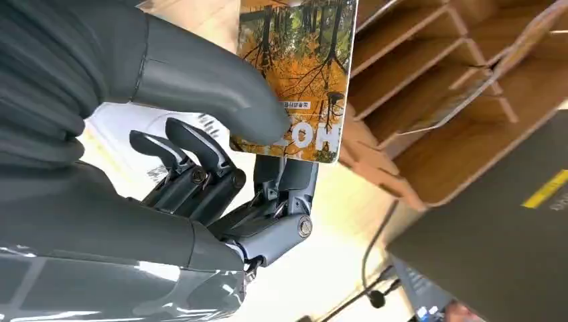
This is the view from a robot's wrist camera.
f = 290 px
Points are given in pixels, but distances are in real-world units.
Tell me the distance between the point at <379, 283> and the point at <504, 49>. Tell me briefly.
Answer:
Looks like 14.1 inches.
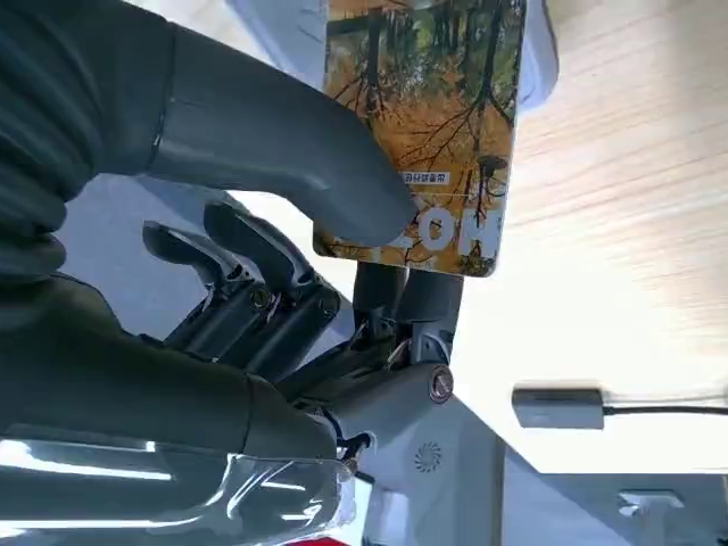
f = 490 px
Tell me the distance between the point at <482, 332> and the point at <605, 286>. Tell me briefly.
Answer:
Looks like 3.8 inches.
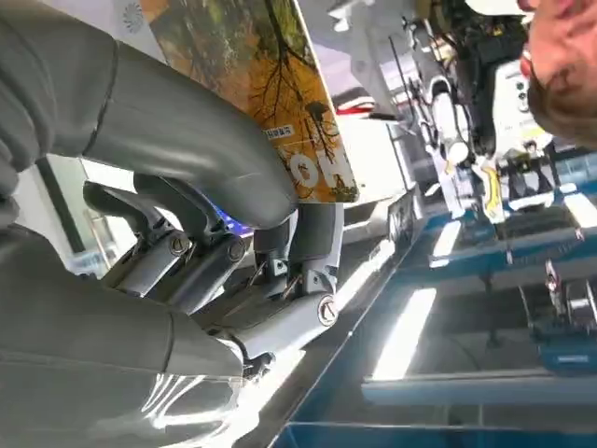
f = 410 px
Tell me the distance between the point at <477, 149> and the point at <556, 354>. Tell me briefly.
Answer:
Looks like 40.8 inches.
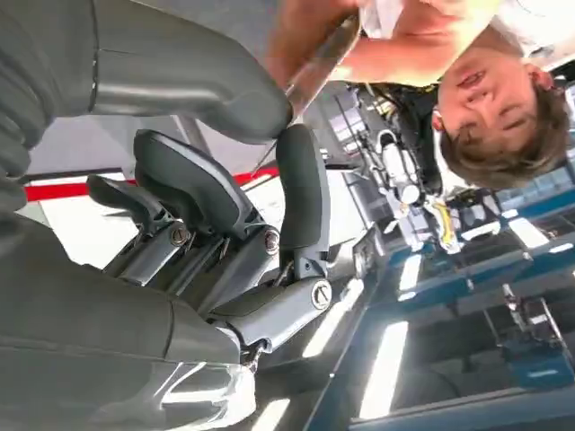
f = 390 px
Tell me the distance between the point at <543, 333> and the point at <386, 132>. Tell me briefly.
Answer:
Looks like 48.9 inches.
